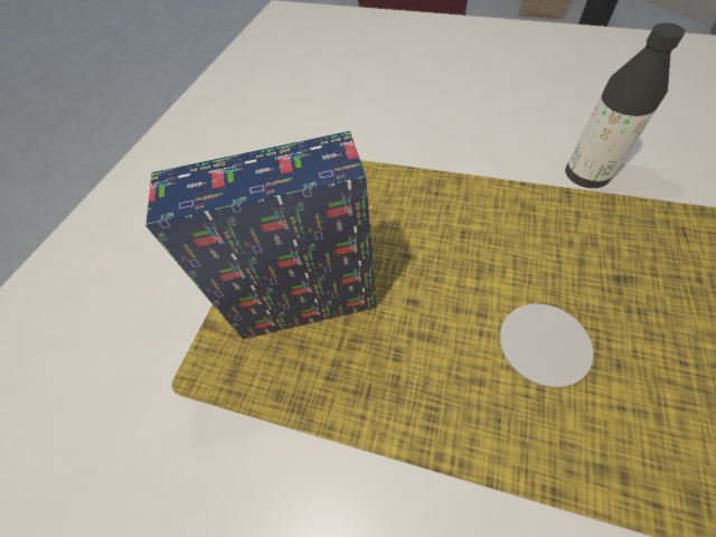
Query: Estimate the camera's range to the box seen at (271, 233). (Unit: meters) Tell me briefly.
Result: Approximately 0.318 metres.
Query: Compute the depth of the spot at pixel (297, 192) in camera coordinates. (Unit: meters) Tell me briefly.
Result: About 0.288 metres from the camera.
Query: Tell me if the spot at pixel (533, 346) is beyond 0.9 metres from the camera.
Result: No.
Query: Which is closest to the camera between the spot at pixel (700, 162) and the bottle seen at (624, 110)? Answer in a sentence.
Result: That's the bottle seen at (624, 110).
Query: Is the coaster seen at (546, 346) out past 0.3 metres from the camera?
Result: Yes.
